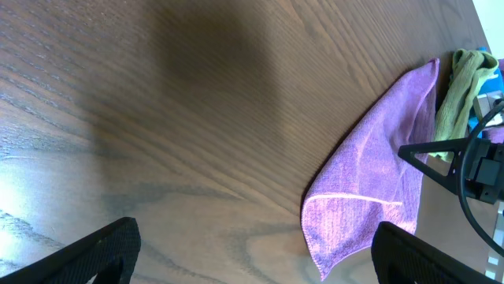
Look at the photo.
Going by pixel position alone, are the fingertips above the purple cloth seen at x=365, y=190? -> No.
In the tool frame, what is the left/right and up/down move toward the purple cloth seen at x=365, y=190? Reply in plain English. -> In the end effector's frame, pointing the fingers straight at the purple cloth seen at x=365, y=190 calls for a shift of 5.7 inches to the right and 5.1 inches down.
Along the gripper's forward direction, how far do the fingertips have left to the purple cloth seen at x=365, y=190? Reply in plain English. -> To be level with the purple cloth seen at x=365, y=190, the gripper must still advance 7.8 inches.
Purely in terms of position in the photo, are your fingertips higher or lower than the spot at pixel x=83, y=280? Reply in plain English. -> In the photo, the fingertips appear higher than the spot at pixel x=83, y=280.
